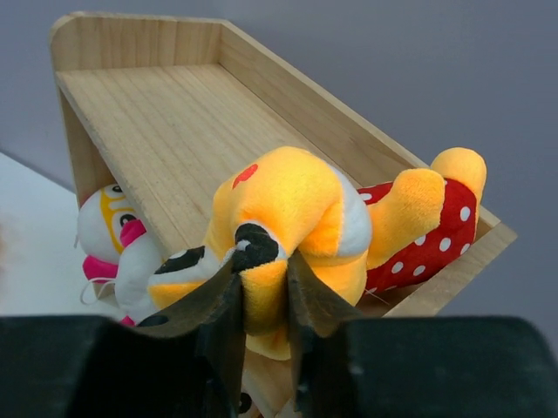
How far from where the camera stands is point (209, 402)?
0.081 metres

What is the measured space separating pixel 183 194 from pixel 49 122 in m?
0.597

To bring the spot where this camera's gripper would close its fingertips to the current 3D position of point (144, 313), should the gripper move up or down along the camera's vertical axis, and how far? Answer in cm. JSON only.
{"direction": "down", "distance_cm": 8.3}

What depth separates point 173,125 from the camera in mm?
317

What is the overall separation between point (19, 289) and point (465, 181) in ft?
2.327

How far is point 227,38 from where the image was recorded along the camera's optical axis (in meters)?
0.416

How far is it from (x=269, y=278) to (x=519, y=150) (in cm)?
38.5

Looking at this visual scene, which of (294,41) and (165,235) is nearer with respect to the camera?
(165,235)

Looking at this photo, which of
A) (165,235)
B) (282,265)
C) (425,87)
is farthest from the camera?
(425,87)

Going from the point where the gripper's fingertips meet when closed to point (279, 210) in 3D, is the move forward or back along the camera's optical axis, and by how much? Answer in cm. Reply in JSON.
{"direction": "back", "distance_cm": 2.9}

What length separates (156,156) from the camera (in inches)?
11.03

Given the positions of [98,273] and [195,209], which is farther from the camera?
[98,273]

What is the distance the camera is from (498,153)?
0.387 metres

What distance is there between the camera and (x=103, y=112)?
1.000ft

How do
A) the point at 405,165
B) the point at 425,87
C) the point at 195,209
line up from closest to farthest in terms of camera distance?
the point at 195,209 → the point at 405,165 → the point at 425,87

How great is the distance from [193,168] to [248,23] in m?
0.243

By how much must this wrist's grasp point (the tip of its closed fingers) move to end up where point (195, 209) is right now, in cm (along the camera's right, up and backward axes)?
(-5.6, 2.1, -10.0)

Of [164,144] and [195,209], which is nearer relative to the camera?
[195,209]

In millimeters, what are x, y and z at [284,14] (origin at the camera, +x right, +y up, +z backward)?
(5, 229, -397)

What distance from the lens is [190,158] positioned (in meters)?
0.289

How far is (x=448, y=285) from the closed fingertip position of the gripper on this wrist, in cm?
10.5

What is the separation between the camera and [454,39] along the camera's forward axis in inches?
13.63

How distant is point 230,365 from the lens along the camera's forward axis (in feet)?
0.343

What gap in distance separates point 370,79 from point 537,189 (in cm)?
23.0

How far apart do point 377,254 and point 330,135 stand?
0.635ft

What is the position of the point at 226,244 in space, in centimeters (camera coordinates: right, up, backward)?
(-2.2, -1.4, -14.2)

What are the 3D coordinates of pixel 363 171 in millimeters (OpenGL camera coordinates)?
(76, 37, -317)
